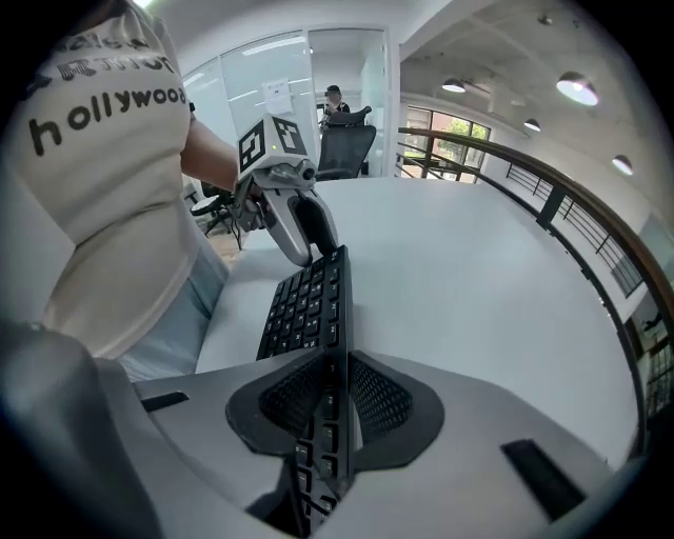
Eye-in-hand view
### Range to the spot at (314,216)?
8.7 in, roughly.

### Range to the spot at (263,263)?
11.0 in, roughly.

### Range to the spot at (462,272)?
9.9 in, roughly.

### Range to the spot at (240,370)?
2.6 in, roughly.

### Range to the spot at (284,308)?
6.0 in, roughly.

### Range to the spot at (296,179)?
7.7 in, roughly.

